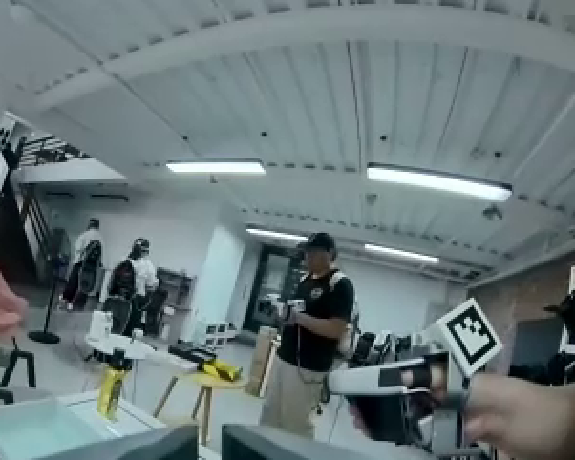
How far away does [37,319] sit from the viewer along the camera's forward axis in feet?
8.994

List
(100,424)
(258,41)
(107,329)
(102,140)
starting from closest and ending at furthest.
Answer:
(100,424) → (107,329) → (258,41) → (102,140)

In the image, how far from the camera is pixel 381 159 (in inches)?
121.53

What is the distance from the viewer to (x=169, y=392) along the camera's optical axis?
140.9 centimetres

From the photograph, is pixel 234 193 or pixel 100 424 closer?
pixel 100 424

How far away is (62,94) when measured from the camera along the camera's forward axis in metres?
2.288

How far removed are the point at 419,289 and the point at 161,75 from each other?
4936 millimetres

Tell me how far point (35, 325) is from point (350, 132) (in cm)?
425.3

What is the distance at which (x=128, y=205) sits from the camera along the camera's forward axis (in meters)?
4.637

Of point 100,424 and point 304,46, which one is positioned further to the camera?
point 304,46

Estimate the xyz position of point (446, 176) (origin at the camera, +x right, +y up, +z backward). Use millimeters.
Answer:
(1324, 467, -2432)

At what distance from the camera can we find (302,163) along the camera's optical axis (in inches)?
139.69

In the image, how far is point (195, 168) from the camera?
3126mm

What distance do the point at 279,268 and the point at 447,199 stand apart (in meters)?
2.676

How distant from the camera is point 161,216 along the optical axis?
4576 mm

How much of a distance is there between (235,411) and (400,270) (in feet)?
12.400

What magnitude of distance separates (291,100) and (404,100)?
899 mm

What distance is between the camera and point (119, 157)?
3886 mm

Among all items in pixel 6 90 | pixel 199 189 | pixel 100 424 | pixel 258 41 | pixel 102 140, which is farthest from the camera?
pixel 199 189

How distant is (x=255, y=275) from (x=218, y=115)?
9.266ft

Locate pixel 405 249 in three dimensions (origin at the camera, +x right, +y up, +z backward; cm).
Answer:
(198.8, -27.5, -492.5)

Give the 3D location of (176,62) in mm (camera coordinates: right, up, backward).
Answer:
(-732, 1269, -1929)

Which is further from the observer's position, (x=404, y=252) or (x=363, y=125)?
(x=404, y=252)
